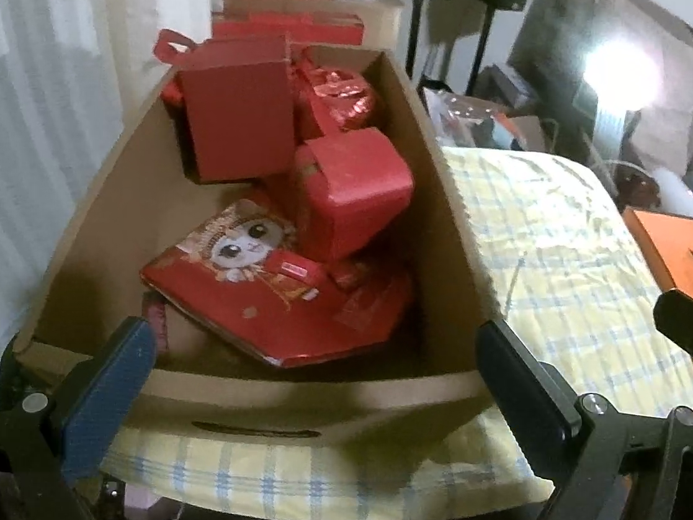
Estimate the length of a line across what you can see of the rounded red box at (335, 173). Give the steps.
True size ≈ 8.1 cm
Endpoints: (315, 138), (372, 238)
Apparent size = √((372 − 315)² + (238 − 138)²) = 115 px
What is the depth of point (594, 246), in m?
0.364
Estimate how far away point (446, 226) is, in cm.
22.9
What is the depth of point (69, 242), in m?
0.188
